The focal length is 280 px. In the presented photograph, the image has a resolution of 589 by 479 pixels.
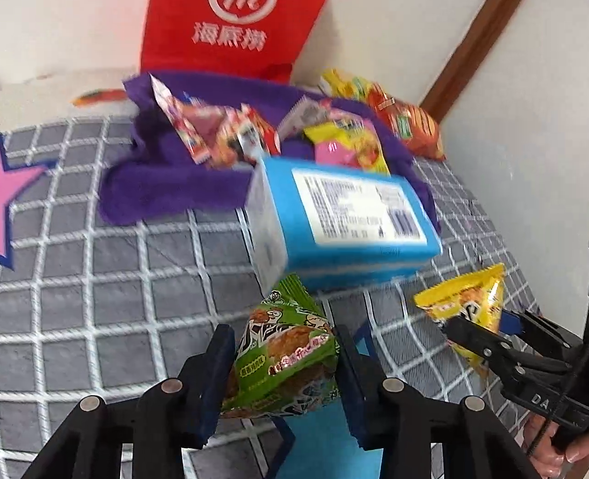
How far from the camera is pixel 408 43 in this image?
495 mm

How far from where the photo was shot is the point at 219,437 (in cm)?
12.5

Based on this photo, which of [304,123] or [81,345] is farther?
[304,123]

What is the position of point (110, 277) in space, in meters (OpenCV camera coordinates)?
(-0.124, 0.023, 0.160)

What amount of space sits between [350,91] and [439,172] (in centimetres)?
22.2

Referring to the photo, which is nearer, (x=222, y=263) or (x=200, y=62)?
(x=222, y=263)

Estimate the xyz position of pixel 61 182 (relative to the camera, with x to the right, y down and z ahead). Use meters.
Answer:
(-0.202, -0.055, 0.182)

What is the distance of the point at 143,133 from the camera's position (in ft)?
0.666

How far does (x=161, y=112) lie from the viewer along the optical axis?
9.84 inches

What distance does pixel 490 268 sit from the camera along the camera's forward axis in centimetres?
15.8

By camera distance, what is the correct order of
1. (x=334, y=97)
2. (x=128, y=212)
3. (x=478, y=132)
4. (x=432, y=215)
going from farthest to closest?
1. (x=478, y=132)
2. (x=334, y=97)
3. (x=432, y=215)
4. (x=128, y=212)

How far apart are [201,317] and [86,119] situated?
261 mm

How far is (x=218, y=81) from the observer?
31.6 centimetres

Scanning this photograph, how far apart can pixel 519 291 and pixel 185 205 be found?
0.515 metres

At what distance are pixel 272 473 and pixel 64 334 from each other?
6.01 inches

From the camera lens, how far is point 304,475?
0.126 meters

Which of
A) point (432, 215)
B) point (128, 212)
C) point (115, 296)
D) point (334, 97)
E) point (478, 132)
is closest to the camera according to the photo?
point (115, 296)

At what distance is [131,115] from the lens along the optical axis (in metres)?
0.262

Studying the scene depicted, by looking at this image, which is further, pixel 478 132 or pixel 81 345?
pixel 478 132

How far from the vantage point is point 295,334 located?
0.099 metres

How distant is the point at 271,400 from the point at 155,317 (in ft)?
0.340

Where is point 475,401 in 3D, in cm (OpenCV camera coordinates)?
(5.5, 4.7, 6.1)

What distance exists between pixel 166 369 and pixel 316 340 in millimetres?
104
